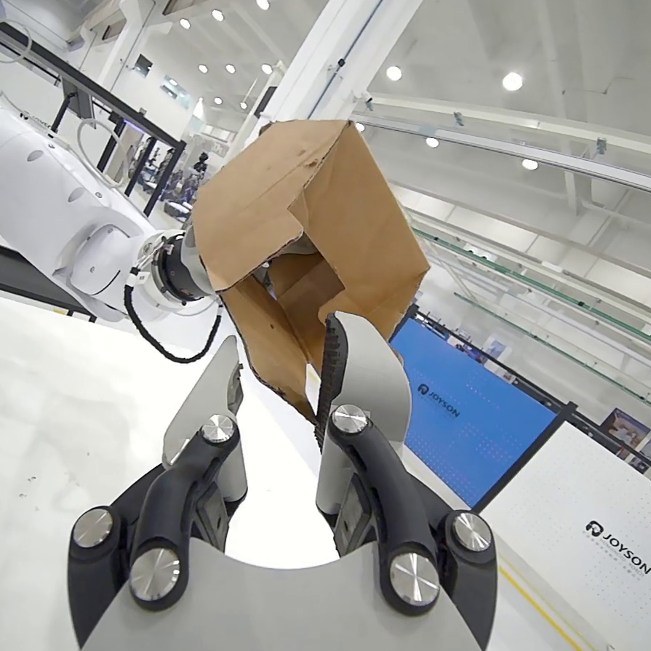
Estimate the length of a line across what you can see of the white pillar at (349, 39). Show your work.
True size ≈ 83.6 cm
Endpoints: (317, 19), (383, 61)
Size in the image = √((383 - 317)² + (61 - 19)²) = 78 px
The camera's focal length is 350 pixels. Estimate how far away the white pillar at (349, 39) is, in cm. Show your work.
Distance = focal length × true size / size in the image = 350 × 83.6 / 78 = 375.1 cm
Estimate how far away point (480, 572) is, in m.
0.063
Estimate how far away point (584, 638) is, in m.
1.884
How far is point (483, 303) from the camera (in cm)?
546.3
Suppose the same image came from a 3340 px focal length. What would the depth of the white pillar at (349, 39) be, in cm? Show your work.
Distance = focal length × true size / size in the image = 3340 × 83.6 / 78 = 3579.8 cm
